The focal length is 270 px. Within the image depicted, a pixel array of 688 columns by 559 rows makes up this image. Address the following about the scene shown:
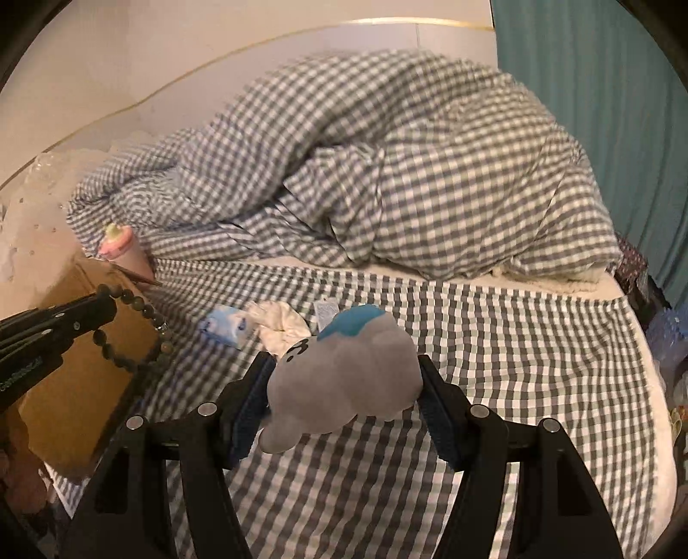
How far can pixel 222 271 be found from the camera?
0.451 m

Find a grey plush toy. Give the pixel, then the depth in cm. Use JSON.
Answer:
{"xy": [344, 374], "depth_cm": 8.9}

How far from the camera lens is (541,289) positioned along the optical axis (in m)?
0.318

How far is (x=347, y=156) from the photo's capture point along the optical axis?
12.23 inches

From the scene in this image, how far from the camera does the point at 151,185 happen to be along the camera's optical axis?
46.0cm

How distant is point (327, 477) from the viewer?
0.200 m

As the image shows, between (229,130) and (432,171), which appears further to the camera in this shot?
(229,130)

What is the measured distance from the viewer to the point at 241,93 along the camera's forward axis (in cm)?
29.9

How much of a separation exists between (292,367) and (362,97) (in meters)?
0.334

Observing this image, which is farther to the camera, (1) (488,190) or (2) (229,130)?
(2) (229,130)

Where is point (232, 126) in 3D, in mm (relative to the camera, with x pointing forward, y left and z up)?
(318, 167, 242)

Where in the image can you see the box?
(86, 387)

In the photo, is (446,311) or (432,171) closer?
(432,171)

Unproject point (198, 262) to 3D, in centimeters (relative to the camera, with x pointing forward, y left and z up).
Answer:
(48.6, 30.0, 5.5)

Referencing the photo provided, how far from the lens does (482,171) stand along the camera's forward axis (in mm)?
265

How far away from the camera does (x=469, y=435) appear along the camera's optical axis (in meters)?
0.063

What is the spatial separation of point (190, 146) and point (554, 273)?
0.603 m

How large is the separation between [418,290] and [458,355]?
0.103 meters

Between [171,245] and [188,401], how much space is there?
1.184ft
